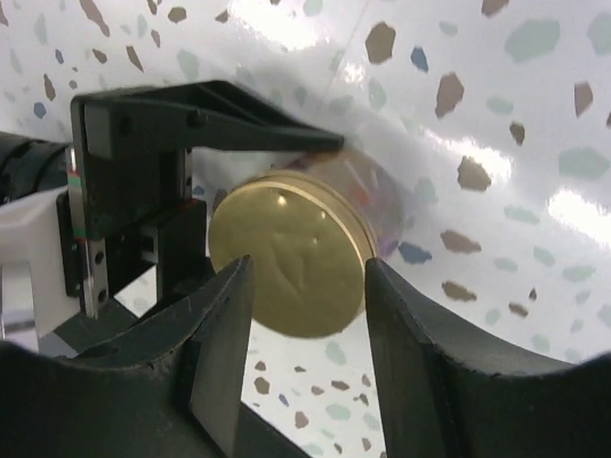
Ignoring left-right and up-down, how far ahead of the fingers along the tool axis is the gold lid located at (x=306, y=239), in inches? 1.3
